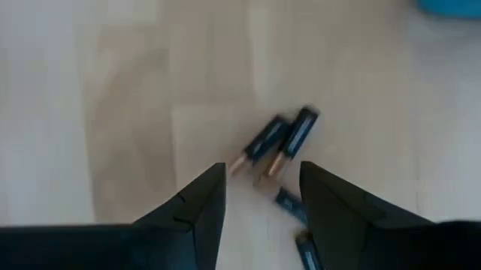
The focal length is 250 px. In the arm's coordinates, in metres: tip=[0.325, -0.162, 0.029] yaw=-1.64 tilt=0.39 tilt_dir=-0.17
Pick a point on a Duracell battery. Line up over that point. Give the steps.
Duracell battery: pixel (274, 131)
Going straight down, the gripper lands at: (255, 168)
Offset right in the image ≈ 0.010 m
Offset up in the image ≈ 0.021 m
Image right, in the arm's axes = (cos(yaw), sin(yaw)) = (cos(-1.64), sin(-1.64)) = (-0.069, -0.998)
Image up, in the arm's axes = (-sin(yaw), cos(yaw)) = (0.998, -0.069)
Move = offset right × image right + offset up × image up = 0.010 × (-0.069, -0.998) + 0.021 × (0.998, -0.069) = (0.020, -0.011) m
Target = tip + move = (0.325, -0.162) + (0.020, -0.011) = (0.345, -0.173) m
Distance to move = √(0.020² + (-0.011)²) = 0.023 m
Lined up to begin with (within 0.02 m)? 0.023 ≥ 0.02, so no
